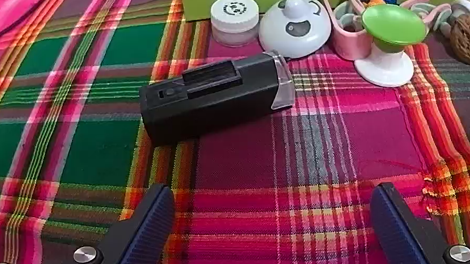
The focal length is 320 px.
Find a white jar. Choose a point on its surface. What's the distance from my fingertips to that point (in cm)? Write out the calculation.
Where the fingertips would meet: at (271, 188), depth ≈ 13.1 cm
White jar: at (233, 13), depth ≈ 17.1 cm
Forward = object depth - fingertip depth = 17.1 - 13.1 = 4.0 cm
Right of the fingertips ≈ -2.1 cm
Down from the fingertips ≈ -8.4 cm
Total distance = √(forward² + right² + down²) = √(4.0² + (-2.1)² + (-8.4)²) = 9.5 cm
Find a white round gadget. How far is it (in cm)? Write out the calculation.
Pixel: (295, 27)
Edges: (260, 42), (327, 13)
Apparent size = √((327 - 260)² + (42 - 13)²) = 73 px
Real size ≈ 3.9 cm
Depth = focal length · real size / apparent size = 320 · 3.9 / 73 = 17.1 cm
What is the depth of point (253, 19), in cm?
17.3
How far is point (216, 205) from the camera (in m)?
0.12
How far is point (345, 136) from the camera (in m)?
0.14
